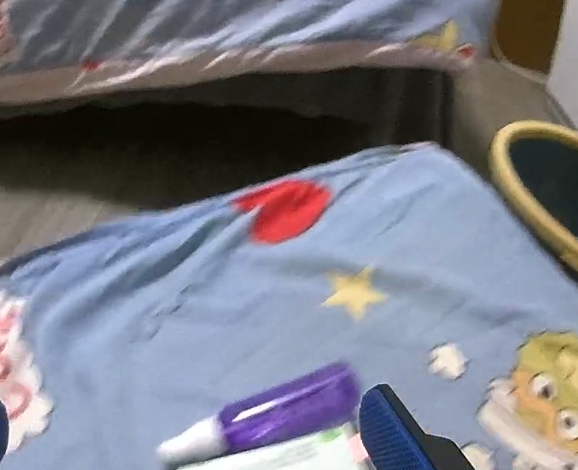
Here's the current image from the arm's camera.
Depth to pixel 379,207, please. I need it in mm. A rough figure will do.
413 millimeters from the camera.
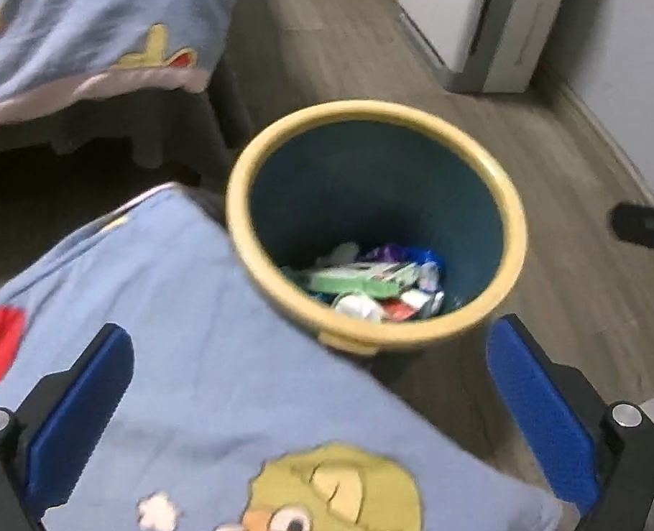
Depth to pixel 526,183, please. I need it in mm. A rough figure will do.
778 millimeters from the camera.
